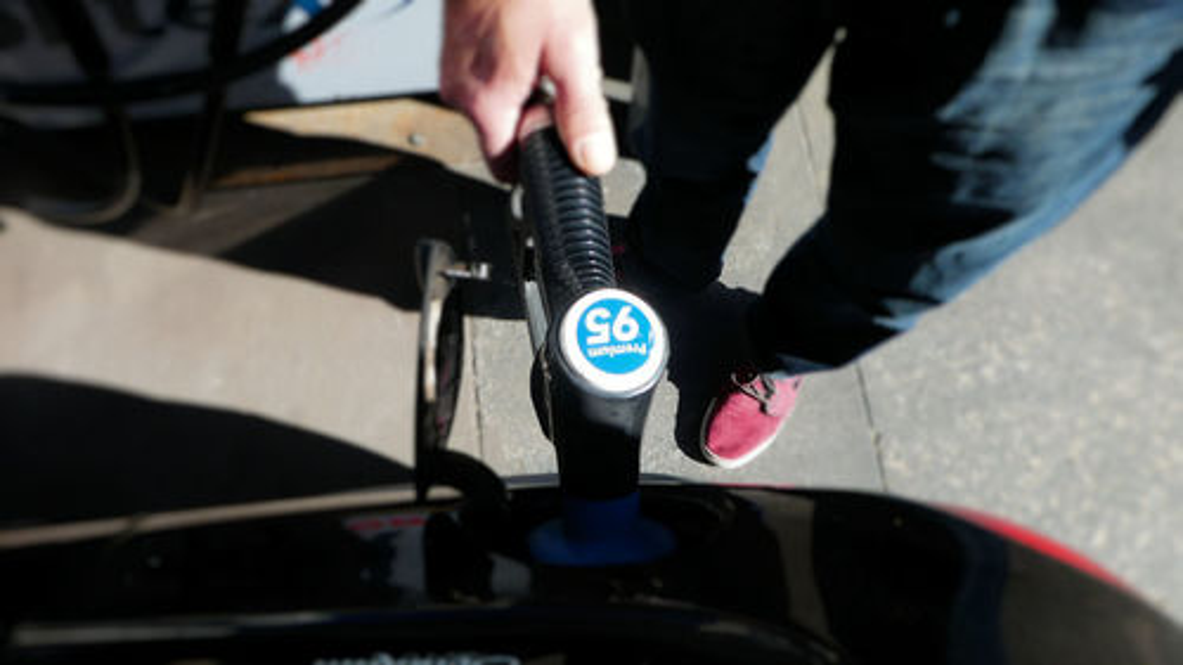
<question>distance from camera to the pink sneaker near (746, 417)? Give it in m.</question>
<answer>Around 1.152 m.</answer>
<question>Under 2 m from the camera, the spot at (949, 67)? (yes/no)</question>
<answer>Yes.</answer>
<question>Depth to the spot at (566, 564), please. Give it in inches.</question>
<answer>Around 43.1 in.</answer>
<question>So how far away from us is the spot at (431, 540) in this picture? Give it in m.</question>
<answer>Around 1.155 m.</answer>
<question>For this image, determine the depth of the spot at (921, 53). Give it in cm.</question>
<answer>Around 104.7 cm.</answer>
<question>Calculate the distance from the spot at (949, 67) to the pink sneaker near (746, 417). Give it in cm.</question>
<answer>Around 41.8 cm.</answer>
